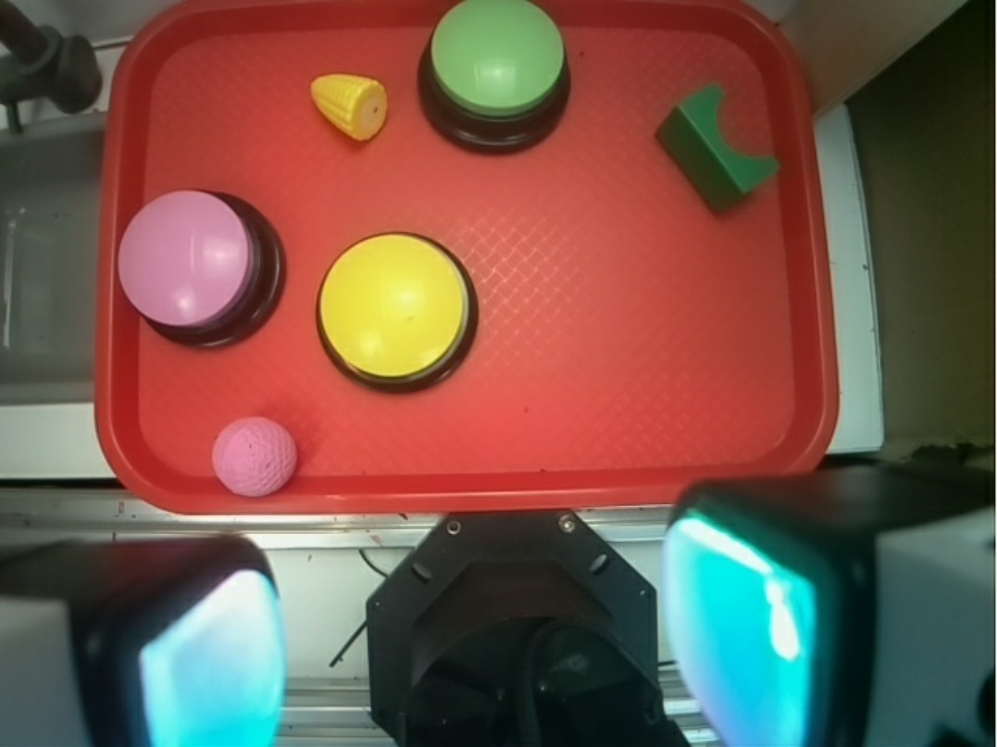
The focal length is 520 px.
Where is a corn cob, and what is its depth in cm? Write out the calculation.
Location: (351, 106)
Edges: (317, 107), (387, 107)
Span in the image = 387 - 317 = 70 px
Actual span ≈ 3.9 cm
Distance from the camera = focal length × actual span / span in the image = 520 × 3.9 / 70 = 29.0 cm
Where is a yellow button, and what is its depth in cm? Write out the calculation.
Location: (394, 307)
Edges: (396, 234), (396, 391)
Span in the image = 391 - 234 = 157 px
Actual span ≈ 8.1 cm
Distance from the camera = focal length × actual span / span in the image = 520 × 8.1 / 157 = 26.8 cm
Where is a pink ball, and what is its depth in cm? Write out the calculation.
Location: (254, 456)
Edges: (212, 457), (296, 457)
Span in the image = 296 - 212 = 84 px
Actual span ≈ 4.0 cm
Distance from the camera = focal length × actual span / span in the image = 520 × 4.0 / 84 = 24.8 cm
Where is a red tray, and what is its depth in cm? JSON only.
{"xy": [625, 422], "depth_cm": 29.4}
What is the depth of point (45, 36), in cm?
26.1
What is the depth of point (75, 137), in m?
0.29
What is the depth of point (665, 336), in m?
0.30
